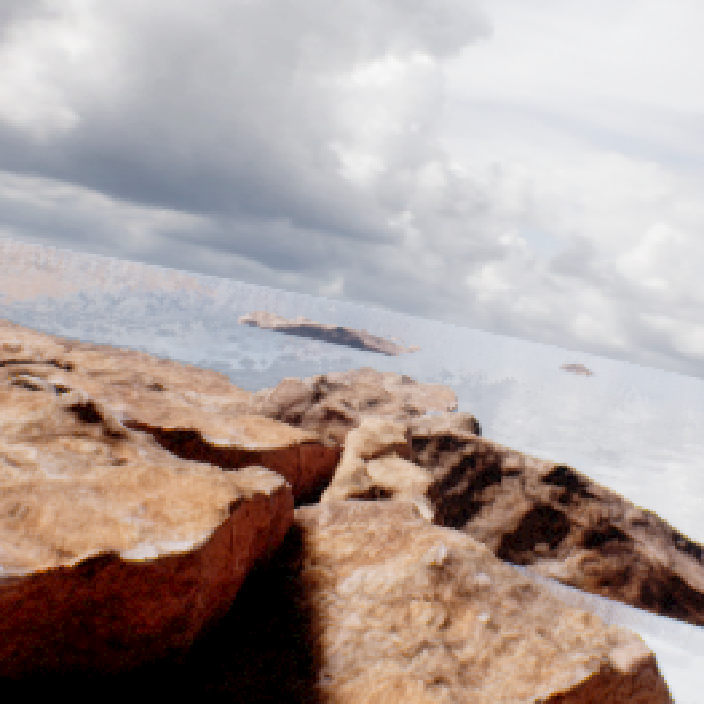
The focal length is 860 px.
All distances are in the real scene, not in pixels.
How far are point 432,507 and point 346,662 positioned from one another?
93.1 ft

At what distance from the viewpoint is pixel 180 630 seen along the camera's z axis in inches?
1808

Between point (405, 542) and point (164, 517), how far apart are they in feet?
72.3

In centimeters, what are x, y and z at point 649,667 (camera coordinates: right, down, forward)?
(1658, 1688, 4960)

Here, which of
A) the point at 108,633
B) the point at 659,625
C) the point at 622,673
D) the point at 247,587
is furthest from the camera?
the point at 659,625

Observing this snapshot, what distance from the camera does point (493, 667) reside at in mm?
49757

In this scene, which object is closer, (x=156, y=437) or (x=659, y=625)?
(x=156, y=437)

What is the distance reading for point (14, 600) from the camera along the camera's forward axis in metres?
36.7

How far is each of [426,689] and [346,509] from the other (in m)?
22.4

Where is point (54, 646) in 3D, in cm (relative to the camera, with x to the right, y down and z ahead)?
(-1272, 1238, 4132)

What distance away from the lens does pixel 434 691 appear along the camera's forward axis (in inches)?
1791

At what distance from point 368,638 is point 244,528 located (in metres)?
9.70

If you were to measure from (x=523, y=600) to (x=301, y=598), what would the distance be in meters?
14.0

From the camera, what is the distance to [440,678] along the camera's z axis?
4701cm

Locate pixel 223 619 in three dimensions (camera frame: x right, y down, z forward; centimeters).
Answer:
(-706, 1484, 5343)

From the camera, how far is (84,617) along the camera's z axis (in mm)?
41278

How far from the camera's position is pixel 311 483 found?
80.3m

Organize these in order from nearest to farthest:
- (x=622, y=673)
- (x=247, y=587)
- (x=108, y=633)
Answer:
(x=108, y=633) → (x=622, y=673) → (x=247, y=587)

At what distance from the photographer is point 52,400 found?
66.1 metres

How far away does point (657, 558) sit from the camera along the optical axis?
82.1 m

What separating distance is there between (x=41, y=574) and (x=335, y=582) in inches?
1032

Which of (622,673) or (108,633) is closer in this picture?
(108,633)

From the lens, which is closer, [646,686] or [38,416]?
[646,686]
